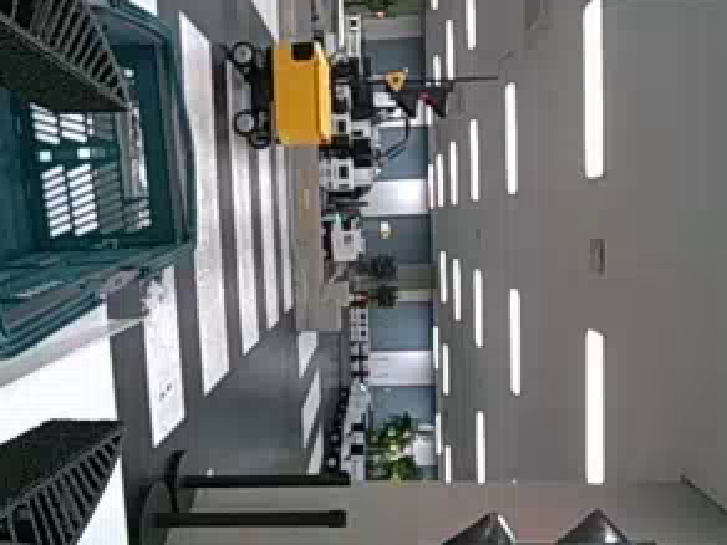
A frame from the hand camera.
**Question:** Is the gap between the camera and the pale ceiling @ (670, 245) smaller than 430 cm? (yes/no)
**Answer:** Yes.

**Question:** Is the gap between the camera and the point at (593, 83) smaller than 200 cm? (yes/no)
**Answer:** No.

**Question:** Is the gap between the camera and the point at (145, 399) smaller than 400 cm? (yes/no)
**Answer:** Yes.

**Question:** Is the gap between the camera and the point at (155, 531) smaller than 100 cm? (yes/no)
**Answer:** No.

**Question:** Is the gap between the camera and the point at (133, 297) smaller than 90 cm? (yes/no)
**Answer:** No.

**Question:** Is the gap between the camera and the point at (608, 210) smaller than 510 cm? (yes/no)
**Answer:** Yes.

